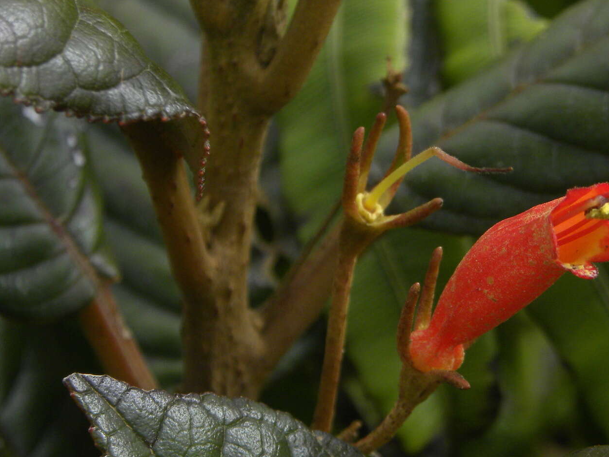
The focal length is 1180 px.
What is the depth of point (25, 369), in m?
0.177
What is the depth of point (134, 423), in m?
0.116
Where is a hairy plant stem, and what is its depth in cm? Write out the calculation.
Location: (339, 320)
Opposite edges: (321, 429), (355, 223)
Apparent size = sqrt((355 - 321)**2 + (429 - 223)**2) = 209 px
True size ~ 2.4 cm
Depth = focal length * true size / apparent size = 1180 * 2.4 / 209 = 13.6 cm
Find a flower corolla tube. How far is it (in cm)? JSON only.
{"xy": [523, 268], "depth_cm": 12.5}
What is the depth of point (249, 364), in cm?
15.4
